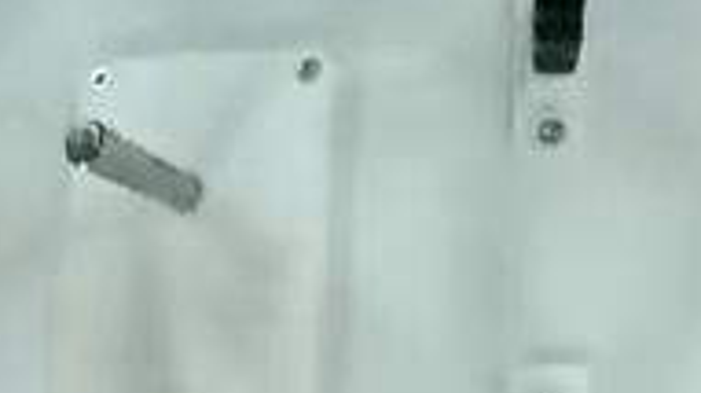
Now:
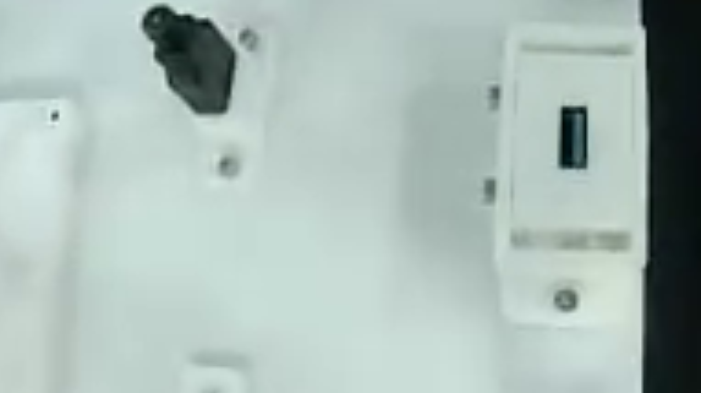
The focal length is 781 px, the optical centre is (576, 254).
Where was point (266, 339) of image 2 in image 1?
[609, 325]
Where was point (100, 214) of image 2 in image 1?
[377, 190]
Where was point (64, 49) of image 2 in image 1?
out of view
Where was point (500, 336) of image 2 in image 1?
out of view
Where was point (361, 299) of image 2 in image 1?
out of view
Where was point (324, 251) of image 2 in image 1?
[669, 227]
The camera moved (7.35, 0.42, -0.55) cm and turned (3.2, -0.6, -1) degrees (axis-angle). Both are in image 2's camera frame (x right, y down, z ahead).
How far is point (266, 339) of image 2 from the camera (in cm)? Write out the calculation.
In image 1: (609, 325)
Lens distortion: too large to triangulate
Depth ≈ 15.6 cm
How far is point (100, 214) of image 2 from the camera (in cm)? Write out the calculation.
In image 1: (377, 190)
Lens distortion: too large to triangulate
Depth ≈ 15.8 cm
